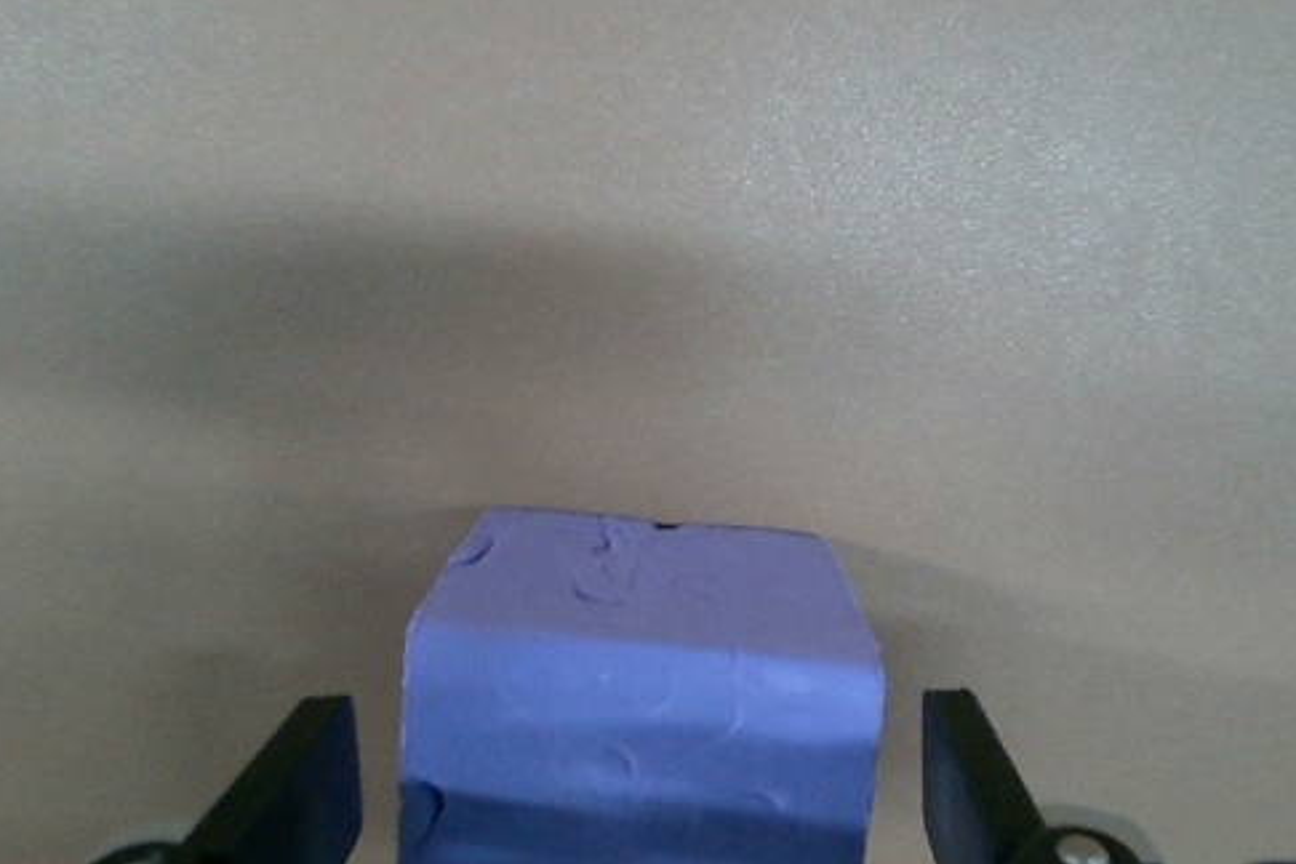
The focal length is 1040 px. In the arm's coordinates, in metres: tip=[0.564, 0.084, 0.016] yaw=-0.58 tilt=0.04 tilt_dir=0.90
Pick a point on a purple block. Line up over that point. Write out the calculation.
Purple block: pixel (641, 748)
Going straight down, the gripper lands at: (642, 713)
Offset right in the image ≈ 0.001 m
Offset up in the image ≈ 0.014 m (as if seen from straight overhead; perspective puts the point's pixel below the landing spot)
Image right, in the arm's axes = (cos(yaw), sin(yaw)) = (cos(-0.58), sin(-0.58)) = (0.836, -0.548)
Image up, in the arm's axes = (-sin(yaw), cos(yaw)) = (0.548, 0.836)
Move = offset right · image right + offset up · image up = 0.001 · (0.836, -0.548) + 0.014 · (0.548, 0.836) = (0.009, 0.011) m
Goal = tip + move = (0.564, 0.084) + (0.009, 0.011) = (0.573, 0.095) m
Distance to move = √(0.009² + 0.011²) = 0.014 m
Lined up before the move (within 0.02 m)? 0.014 < 0.02, so yes
